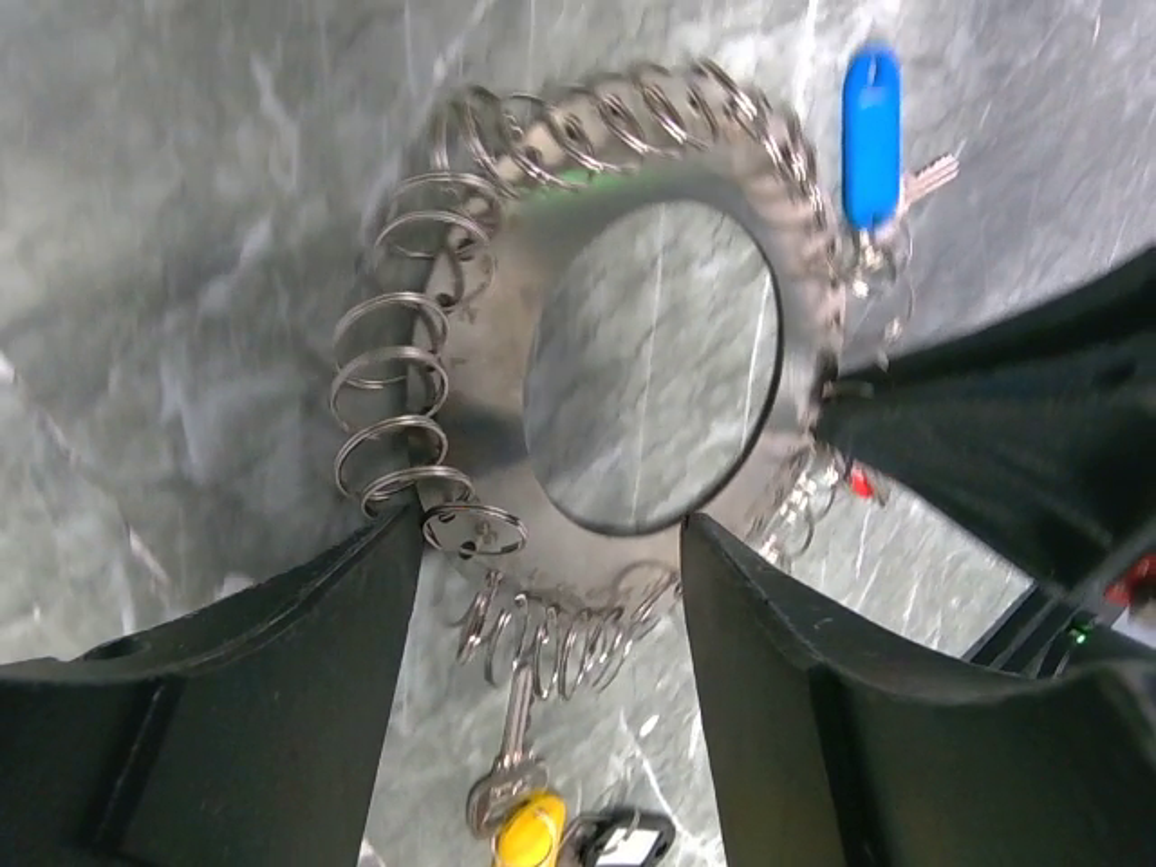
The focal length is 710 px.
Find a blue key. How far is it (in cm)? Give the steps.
Location: (873, 89)
Endpoints: (872, 44), (872, 230)
Size in pixels = 230 - 44 = 186 px
Actual size ≈ 4.9 cm
Depth = focal length × actual size / size in pixels = 710 × 4.9 / 186 = 18.7 cm
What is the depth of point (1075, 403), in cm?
15.2
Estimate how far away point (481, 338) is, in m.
0.148
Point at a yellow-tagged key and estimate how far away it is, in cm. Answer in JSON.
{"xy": [528, 840], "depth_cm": 20.1}
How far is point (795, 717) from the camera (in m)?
0.072
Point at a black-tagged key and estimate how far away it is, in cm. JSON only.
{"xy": [633, 839], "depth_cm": 23.5}
